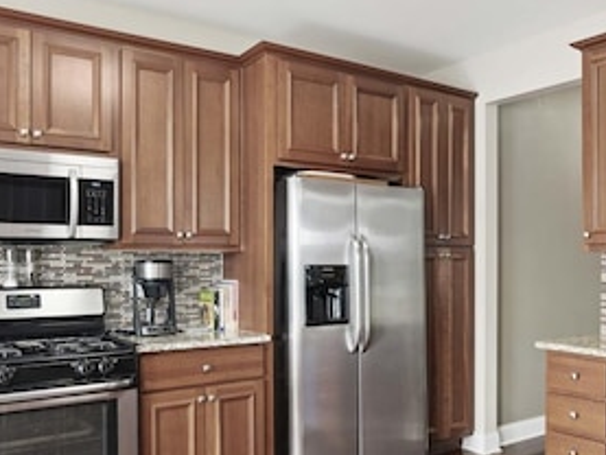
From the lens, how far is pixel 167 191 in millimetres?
3643

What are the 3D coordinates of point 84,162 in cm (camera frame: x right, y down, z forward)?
(-102, -29, 344)

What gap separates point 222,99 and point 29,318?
58.8 inches

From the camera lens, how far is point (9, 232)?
3.26m

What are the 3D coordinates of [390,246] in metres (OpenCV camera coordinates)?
(0.51, 0.11, 3.78)

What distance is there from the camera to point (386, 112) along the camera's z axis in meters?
4.02

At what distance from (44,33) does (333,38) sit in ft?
5.39

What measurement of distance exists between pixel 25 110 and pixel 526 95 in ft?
9.20

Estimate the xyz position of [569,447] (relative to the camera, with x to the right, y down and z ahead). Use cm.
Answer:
(128, 105, 298)

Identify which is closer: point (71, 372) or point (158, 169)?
point (71, 372)

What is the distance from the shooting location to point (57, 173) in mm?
3372

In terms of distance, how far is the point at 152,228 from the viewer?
3.60 meters

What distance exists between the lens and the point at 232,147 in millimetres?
3832

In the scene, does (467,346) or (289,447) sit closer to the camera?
(289,447)

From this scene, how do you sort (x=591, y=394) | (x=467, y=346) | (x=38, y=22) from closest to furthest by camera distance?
(x=591, y=394)
(x=38, y=22)
(x=467, y=346)

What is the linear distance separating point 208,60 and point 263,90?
14.2 inches

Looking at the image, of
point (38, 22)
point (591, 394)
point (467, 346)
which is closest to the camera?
point (591, 394)

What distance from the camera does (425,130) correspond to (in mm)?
4205

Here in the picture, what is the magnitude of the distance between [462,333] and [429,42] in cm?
188

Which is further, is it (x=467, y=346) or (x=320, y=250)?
(x=467, y=346)

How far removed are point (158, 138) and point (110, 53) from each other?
45 centimetres

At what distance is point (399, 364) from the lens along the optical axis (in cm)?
377

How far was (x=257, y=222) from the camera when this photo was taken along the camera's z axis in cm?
368
